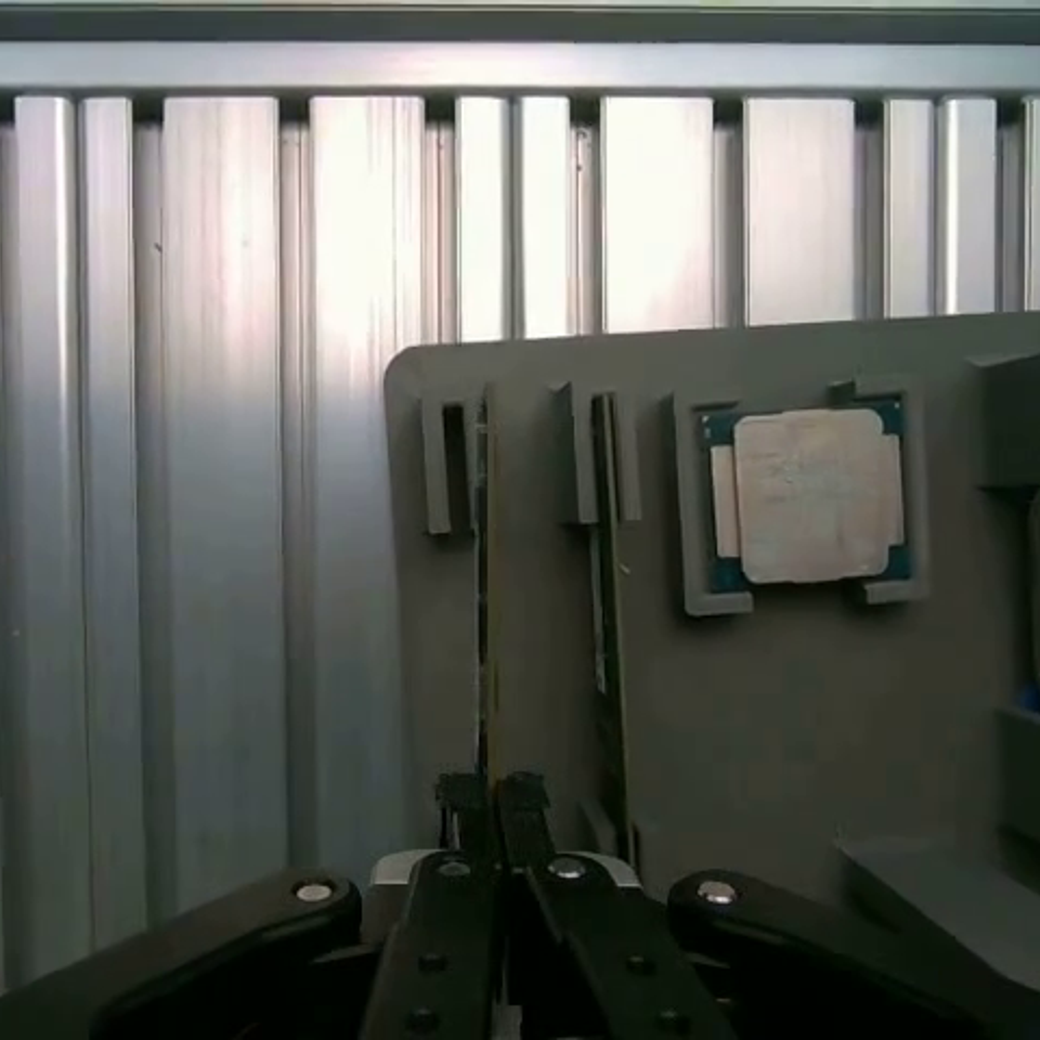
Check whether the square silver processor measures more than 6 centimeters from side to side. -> Nope.
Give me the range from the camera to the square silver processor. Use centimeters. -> 21.3 centimeters.
